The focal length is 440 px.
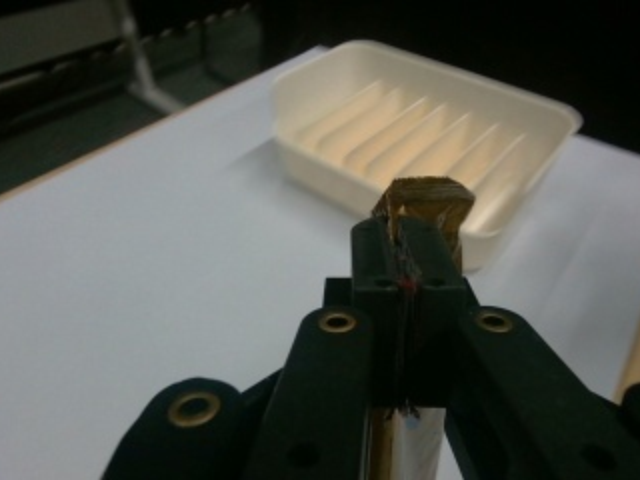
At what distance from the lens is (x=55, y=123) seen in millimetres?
1737

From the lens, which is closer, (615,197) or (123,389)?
(123,389)

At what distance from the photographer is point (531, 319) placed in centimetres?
30.8

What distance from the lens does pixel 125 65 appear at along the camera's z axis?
6.838 ft

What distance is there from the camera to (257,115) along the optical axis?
51.5 centimetres

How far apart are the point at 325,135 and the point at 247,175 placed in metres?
0.101

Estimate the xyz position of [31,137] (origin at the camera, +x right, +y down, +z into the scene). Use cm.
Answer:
(-106.4, -38.1, 167.3)

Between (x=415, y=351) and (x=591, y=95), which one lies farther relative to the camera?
(x=591, y=95)

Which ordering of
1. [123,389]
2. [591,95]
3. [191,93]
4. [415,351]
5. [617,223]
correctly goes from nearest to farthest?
[415,351]
[123,389]
[617,223]
[591,95]
[191,93]

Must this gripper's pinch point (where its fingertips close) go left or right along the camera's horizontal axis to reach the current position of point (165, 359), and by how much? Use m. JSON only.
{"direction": "left", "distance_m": 0.121}

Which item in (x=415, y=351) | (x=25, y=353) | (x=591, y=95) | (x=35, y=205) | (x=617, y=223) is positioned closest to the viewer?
(x=415, y=351)

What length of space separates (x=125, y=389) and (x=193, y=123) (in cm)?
32.0

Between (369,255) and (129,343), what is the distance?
26.9 cm

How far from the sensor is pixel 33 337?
1.030 ft

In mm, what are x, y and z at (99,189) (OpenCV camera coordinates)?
(-209, -49, 427)

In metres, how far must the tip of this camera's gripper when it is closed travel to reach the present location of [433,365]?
0.037

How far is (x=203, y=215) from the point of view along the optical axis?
1.299 feet

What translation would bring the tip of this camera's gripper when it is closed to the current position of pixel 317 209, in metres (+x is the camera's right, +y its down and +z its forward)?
(-0.020, -0.036, 0.284)

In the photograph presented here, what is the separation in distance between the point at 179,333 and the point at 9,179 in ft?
5.021

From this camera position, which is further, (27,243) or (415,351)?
(27,243)

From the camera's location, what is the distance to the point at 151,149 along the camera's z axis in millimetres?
472

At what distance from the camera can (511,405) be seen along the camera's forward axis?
5.3 centimetres

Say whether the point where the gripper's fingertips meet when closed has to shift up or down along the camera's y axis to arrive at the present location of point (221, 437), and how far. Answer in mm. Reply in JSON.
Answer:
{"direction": "down", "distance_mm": 16}

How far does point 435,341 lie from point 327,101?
385 mm

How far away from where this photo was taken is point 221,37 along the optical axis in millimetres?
2305

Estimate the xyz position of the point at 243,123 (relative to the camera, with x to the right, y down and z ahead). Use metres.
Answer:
(-0.087, -0.134, 0.504)

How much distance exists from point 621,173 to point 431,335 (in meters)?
0.461
